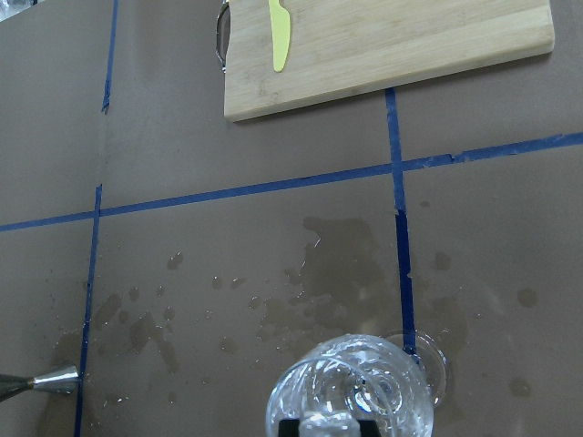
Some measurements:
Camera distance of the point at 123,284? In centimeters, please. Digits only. 52.0
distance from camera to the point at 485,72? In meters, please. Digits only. 0.384
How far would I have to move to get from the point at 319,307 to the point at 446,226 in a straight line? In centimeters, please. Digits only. 14.0
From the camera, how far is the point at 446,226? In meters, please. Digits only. 0.372
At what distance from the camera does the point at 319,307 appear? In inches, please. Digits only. 16.0
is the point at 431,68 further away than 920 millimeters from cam no
